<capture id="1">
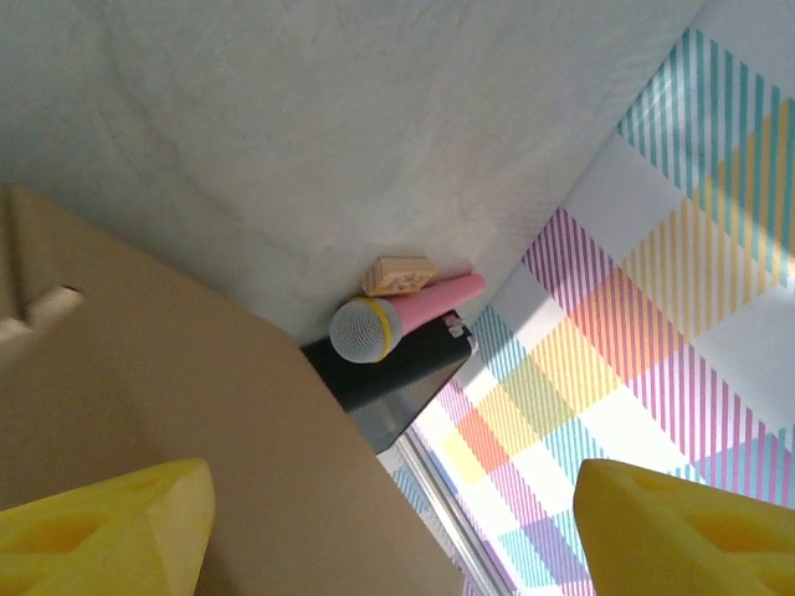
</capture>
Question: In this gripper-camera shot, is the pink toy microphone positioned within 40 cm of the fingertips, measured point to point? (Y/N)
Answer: Y.

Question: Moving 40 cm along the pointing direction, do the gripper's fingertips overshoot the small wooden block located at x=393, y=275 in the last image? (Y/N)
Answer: Y.

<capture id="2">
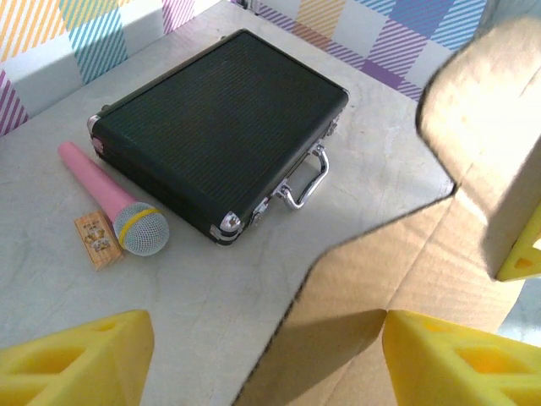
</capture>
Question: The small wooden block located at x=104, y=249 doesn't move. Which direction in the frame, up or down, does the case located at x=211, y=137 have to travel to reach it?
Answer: down

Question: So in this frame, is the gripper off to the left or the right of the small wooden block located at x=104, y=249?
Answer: right

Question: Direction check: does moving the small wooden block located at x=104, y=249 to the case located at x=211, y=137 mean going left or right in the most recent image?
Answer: right

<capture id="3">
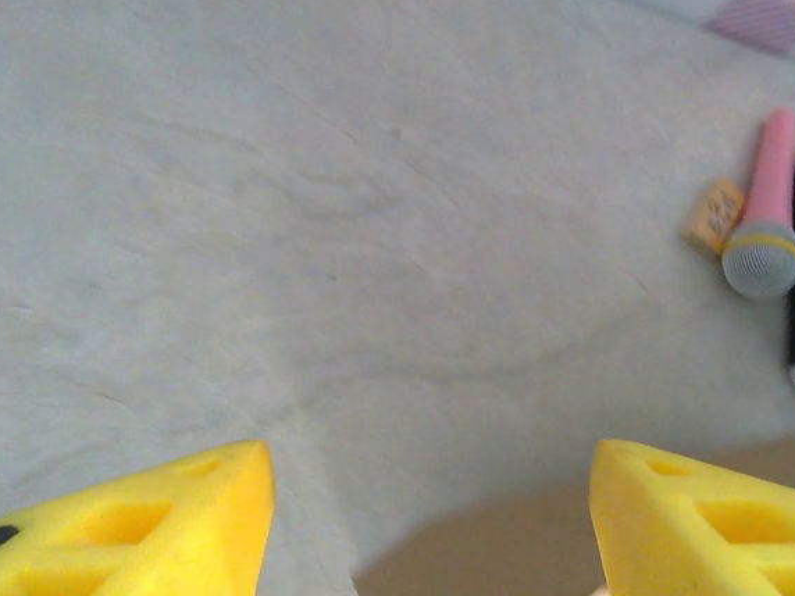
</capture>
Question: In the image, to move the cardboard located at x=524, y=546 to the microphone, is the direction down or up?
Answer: up

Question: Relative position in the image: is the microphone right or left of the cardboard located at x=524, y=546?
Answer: right

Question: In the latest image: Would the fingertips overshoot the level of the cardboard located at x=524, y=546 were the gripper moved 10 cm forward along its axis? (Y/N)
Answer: N.

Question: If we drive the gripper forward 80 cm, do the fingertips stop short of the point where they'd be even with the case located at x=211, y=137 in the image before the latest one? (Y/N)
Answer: N.

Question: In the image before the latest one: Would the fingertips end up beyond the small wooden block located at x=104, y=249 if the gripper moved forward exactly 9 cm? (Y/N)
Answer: N.

